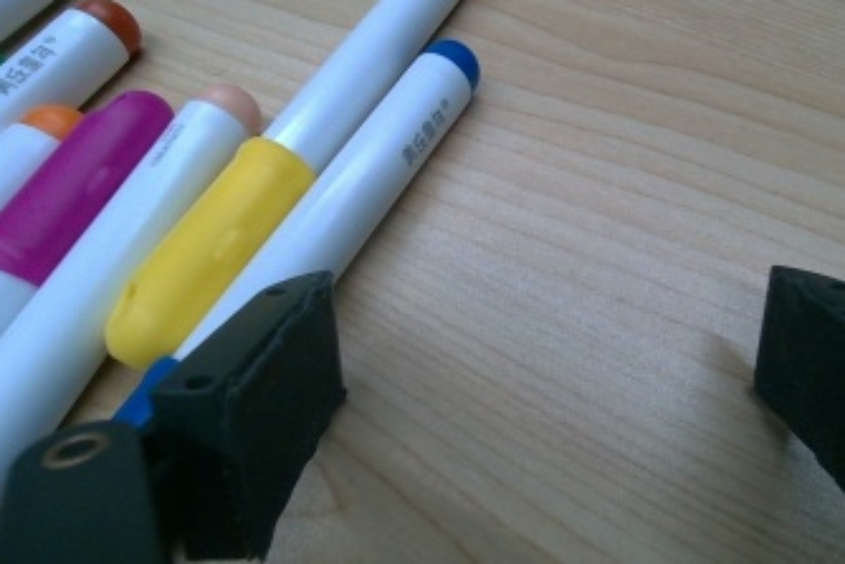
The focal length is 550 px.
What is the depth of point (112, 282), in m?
0.098
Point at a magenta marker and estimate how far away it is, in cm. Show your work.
Location: (16, 251)
Opposite edges: (15, 194), (74, 242)
Apparent size = sqrt((74 - 15)^2 + (242 - 194)^2) = 76 px
Real size ≈ 1.5 cm
Distance from the camera = focal length * real size / apparent size = 550 * 1.5 / 76 = 10.9 cm
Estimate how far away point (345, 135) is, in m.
0.119
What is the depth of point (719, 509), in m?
0.092
